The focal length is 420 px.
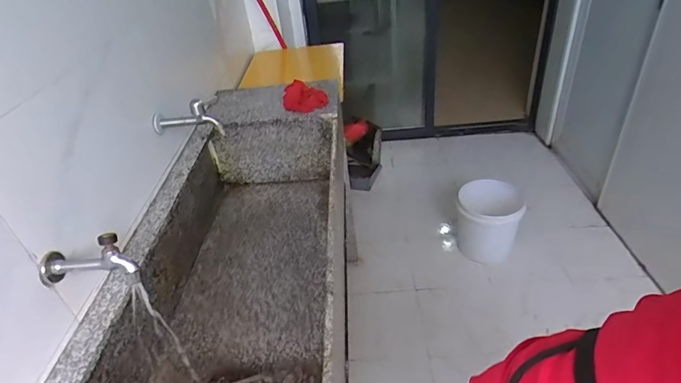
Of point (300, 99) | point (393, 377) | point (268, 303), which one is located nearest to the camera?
point (268, 303)

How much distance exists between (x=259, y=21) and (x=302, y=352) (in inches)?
57.77

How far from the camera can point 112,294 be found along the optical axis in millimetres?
701

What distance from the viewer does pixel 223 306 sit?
36.91 inches

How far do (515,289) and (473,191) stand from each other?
1.423ft

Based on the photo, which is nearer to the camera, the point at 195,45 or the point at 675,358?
the point at 675,358

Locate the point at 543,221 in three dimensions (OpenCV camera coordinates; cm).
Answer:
(87.2, 12.7, 181.3)

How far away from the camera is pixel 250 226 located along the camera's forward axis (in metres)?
1.152

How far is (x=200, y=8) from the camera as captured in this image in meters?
1.800

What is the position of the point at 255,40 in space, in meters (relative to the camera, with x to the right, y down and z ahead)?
(-0.386, -0.683, 1.907)

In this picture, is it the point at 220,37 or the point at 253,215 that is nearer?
the point at 253,215

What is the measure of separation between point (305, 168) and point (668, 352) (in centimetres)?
111.9

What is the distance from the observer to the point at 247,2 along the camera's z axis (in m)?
1.816

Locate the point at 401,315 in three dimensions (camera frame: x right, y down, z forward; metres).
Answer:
(0.226, 0.460, 1.567)

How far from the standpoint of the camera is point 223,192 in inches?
51.62

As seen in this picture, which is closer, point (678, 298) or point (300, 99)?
point (678, 298)

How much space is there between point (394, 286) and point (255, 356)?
98.3 cm

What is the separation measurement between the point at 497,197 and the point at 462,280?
38.9 centimetres

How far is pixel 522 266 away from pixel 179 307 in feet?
4.545

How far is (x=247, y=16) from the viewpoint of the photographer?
1.827 m

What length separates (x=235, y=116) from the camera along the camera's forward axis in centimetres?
120.0

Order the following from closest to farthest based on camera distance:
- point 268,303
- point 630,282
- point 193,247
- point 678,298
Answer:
point 678,298 < point 268,303 < point 193,247 < point 630,282

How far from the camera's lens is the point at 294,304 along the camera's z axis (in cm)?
91.7
